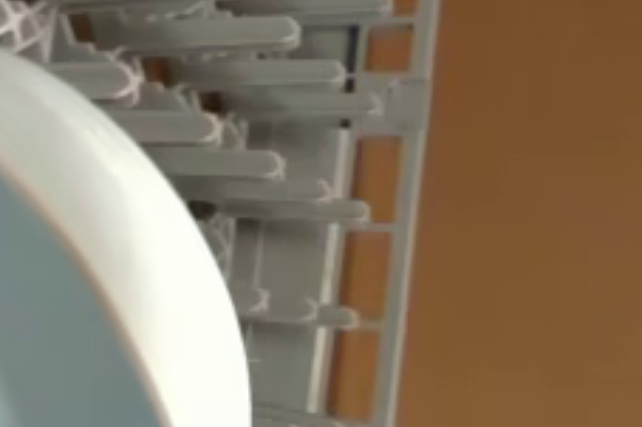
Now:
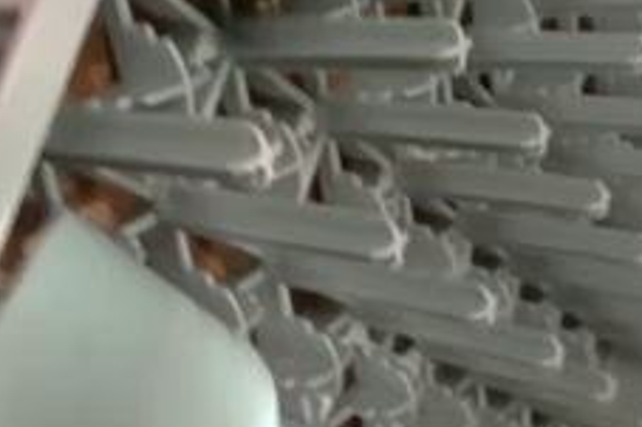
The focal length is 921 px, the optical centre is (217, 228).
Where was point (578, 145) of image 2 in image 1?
[162, 19]
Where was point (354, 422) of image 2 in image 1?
out of view
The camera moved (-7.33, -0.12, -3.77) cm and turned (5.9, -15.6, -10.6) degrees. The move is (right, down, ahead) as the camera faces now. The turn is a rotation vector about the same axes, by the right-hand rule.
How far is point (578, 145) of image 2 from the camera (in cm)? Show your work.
Match in image 1: (162, 19)
Lens distortion: small
Without the rotation = (162, 19) rotated by (-5.9, 15.6, 10.6) degrees = (445, 130)
Parallax in x = 445 - 578 = -133 px
Pixels from centre = 445 - 217 = 228 px
Depth = (focal length × move right - pixels from centre × move ahead) / parallax = (921 × (-7.33) - 228 × (-3.77)) / (-133) = (-6750.93 - (-859.56)) / (-133) = -5891.37 / (-133) = 44.3 cm
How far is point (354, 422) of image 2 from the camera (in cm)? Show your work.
Match in image 1: out of view, so can't triangulate
Estimated depth ≈ 36.2 cm
